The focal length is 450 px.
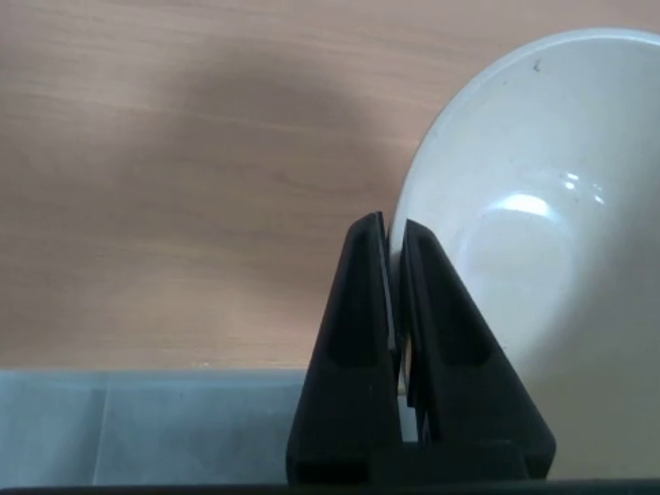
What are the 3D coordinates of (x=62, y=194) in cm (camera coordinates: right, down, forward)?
(-12.1, -2.4, 21.0)

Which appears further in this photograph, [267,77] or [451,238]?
[267,77]

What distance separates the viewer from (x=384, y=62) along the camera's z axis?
29.3cm

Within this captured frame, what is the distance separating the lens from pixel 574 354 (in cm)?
17.3

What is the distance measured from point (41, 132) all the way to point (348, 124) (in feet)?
0.510

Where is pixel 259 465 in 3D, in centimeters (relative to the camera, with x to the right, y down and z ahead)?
(-14.0, 43.5, 89.3)

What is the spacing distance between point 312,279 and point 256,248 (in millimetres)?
32

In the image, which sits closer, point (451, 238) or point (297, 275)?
point (451, 238)

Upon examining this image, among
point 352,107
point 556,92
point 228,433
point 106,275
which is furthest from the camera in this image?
point 228,433

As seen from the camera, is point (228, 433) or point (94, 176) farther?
point (228, 433)

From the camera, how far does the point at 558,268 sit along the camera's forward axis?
17.6 cm

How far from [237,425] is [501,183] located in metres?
0.868

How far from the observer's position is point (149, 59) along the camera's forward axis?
0.813ft

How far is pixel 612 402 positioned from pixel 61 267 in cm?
23.1

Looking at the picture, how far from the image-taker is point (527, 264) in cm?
17.4

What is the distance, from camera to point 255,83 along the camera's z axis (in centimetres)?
26.0

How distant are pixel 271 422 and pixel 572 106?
896mm

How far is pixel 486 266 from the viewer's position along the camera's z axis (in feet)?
0.558

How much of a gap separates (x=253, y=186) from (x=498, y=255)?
128 millimetres

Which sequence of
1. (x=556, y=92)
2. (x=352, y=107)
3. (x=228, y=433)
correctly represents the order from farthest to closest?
(x=228, y=433)
(x=352, y=107)
(x=556, y=92)

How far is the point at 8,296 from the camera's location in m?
0.192

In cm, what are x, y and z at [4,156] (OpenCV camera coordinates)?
(-14.6, -4.1, 20.9)

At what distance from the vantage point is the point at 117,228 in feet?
0.688
